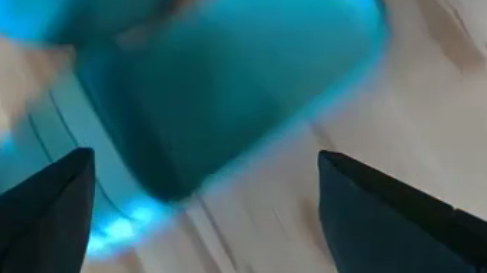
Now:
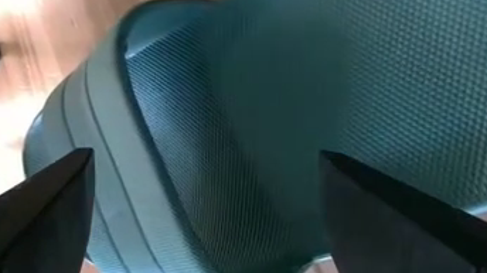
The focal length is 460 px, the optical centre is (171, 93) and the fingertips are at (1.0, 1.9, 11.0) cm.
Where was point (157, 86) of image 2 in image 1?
[105, 101]
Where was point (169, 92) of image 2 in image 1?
[111, 104]
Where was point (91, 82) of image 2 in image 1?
[60, 103]
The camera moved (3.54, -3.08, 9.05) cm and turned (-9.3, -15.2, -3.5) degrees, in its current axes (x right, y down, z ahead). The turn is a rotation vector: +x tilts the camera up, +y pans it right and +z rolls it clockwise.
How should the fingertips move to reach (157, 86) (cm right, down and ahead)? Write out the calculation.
Match in image 1: (105, 101)
Lens distortion: small
With the camera's turn undone = (105, 101) rotated by (9.3, 15.2, 3.5) degrees = (230, 25)
Shift in x = 230 − 157 = 73 px
Pixels from centre = 230 − 171 = 59 px
Depth = (focal length × move right − pixels from centre × move ahead) ÷ shift = (460 × 3.54 − 59 × 9.05) ÷ 73 = (1628.4 − 533.95) ÷ 73 = 1094.45 ÷ 73 = 15.0 cm
Right of the camera = (x − centre x) × depth ÷ focal length = (157 − 171) × 15.0 ÷ 460 = -0.5 cm
Down from the camera = (y − centre y) × depth ÷ focal length = (86 − 93) × 15.0 ÷ 460 = -0.2 cm
Offset = (right, down, depth) − fingertips = (-0.5, -0.2, 15.0) − (1.0, 1.9, 11.0) = (-1.5, -2.1, 4.0) cm
Would closing now pinch that exact spot? no
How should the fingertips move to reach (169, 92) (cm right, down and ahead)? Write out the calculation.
Match in image 1: (111, 104)
Lens distortion: small
With the camera's turn undone = (111, 104) rotated by (9.3, 15.2, 3.5) degrees = (236, 29)
Shift in x = 236 − 169 = 67 px
Pixels from centre = 236 − 171 = 65 px
Depth = (focal length × move right − pixels from centre × move ahead) ÷ shift = (460 × 3.54 − 65 × 9.05) ÷ 67 = (1628.4 − 588.25) ÷ 67 = 1040.15 ÷ 67 = 15.5 cm
Right of the camera = (x − centre x) × depth ÷ focal length = (169 − 171) × 15.5 ÷ 460 = -0.1 cm
Down from the camera = (y − centre y) × depth ÷ focal length = (92 − 93) × 15.5 ÷ 460 = 0.0 cm
Offset = (right, down, depth) − fingertips = (-0.1, 0.0, 15.5) − (1.0, 1.9, 11.0) = (-1.1, -1.9, 4.5) cm
Would closing now pinch that exact spot? no
